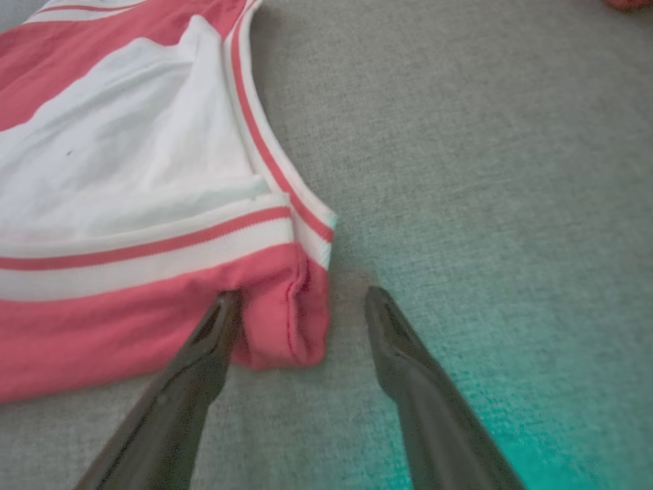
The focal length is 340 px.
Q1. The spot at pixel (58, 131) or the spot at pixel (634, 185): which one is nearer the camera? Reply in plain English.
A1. The spot at pixel (634, 185).

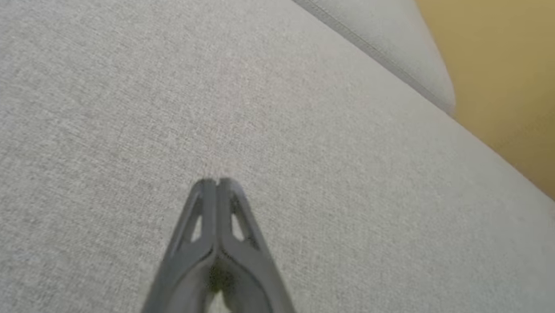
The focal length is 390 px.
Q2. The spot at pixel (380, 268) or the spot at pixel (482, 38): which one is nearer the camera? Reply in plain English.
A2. The spot at pixel (380, 268).

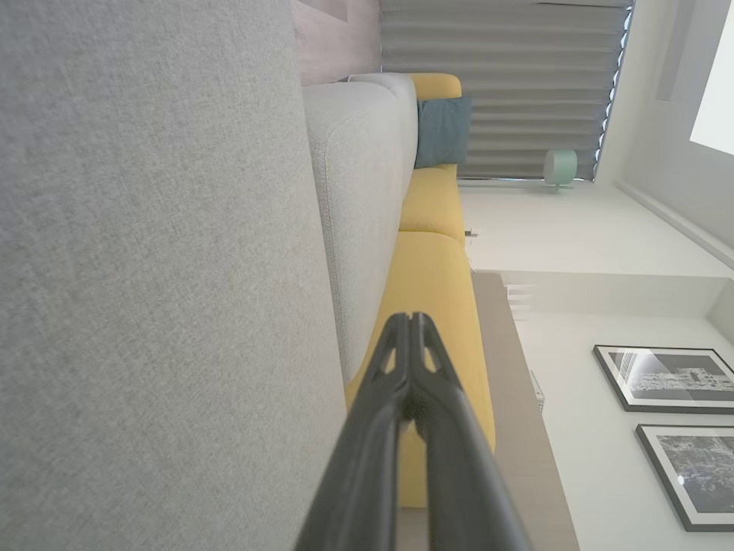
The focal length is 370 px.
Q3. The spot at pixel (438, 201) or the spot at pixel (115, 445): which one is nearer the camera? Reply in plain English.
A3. The spot at pixel (115, 445).

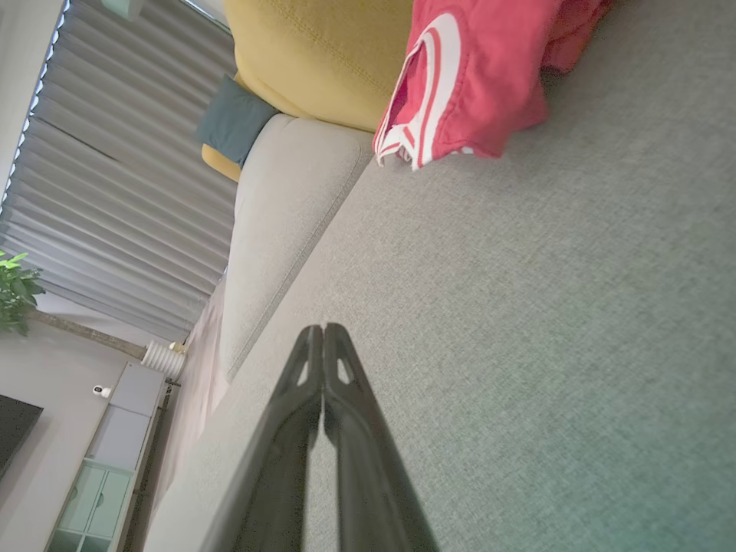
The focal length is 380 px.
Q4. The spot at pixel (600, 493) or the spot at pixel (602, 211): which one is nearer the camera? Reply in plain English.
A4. The spot at pixel (600, 493).

